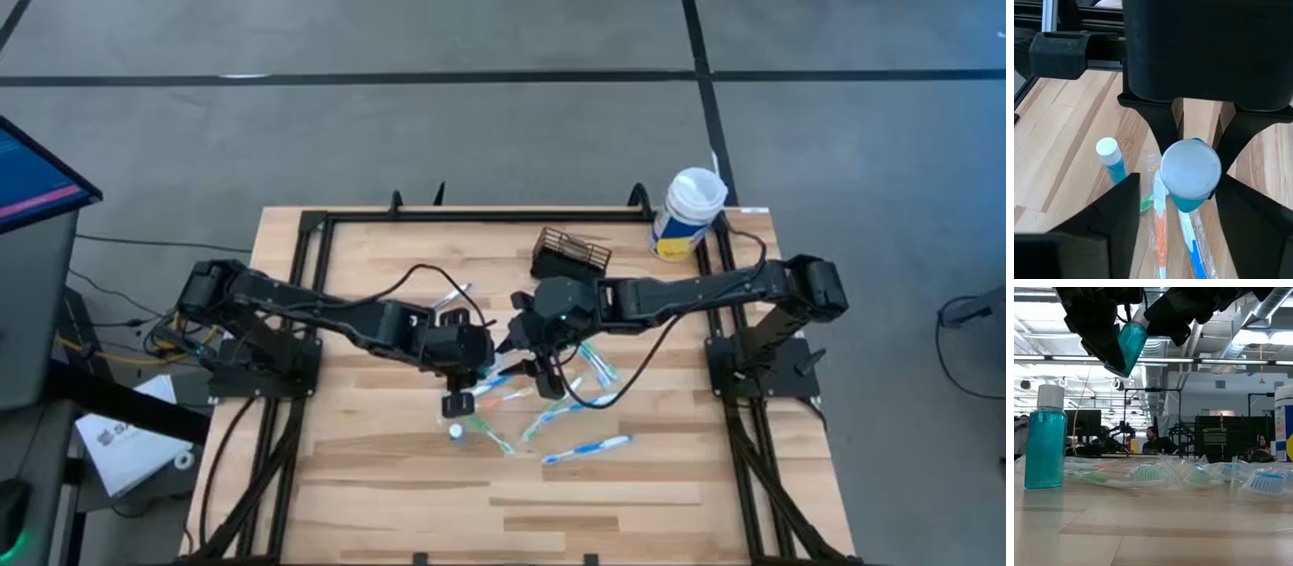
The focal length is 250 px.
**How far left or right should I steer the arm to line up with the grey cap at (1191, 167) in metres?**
Right: 0.003 metres

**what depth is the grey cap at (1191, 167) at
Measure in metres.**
Approx. 0.095 metres

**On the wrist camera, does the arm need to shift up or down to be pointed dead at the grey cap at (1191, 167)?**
Up

